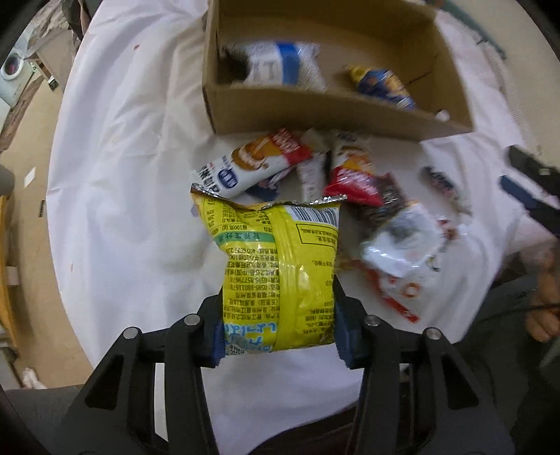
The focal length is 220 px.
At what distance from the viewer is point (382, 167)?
0.214m

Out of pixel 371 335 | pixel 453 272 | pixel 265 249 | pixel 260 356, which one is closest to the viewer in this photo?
pixel 371 335

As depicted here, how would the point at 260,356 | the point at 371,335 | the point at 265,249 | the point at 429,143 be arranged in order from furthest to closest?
1. the point at 429,143
2. the point at 260,356
3. the point at 265,249
4. the point at 371,335

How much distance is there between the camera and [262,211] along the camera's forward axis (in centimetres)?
10.1

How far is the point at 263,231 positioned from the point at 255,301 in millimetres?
29

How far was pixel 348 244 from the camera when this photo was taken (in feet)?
0.628

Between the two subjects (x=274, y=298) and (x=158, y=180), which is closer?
(x=274, y=298)

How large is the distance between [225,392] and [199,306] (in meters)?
0.087

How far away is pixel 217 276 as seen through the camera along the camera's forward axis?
0.548 ft

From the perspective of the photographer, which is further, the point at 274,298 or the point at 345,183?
the point at 345,183

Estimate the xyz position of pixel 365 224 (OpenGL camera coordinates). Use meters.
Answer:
(0.072, 0.000, -0.174)

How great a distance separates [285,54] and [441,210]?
0.252 meters

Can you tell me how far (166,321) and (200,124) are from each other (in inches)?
7.28

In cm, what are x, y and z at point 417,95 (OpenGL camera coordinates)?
(19.7, 18.7, -22.5)

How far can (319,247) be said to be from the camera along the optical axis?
9.6 cm

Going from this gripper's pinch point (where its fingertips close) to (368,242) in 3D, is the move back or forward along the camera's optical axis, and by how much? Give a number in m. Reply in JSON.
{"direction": "forward", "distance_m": 0.023}

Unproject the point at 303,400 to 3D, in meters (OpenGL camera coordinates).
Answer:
(0.021, -0.168, -0.154)

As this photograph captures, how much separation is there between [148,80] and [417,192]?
13.93 inches

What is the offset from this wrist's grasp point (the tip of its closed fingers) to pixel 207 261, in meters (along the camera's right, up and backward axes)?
(-0.061, 0.004, -0.037)

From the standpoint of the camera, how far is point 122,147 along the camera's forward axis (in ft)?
0.548

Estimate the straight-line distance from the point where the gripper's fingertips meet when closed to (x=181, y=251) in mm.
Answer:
90

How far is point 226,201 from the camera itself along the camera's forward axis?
3.97 inches

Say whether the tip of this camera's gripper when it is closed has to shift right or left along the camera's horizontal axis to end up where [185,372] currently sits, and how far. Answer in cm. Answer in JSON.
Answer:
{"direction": "left", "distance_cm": 2.8}

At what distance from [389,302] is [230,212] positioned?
0.542 feet

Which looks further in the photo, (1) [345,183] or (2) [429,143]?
(2) [429,143]

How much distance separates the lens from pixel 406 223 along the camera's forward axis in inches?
5.92

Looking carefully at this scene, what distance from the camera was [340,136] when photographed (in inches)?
7.18
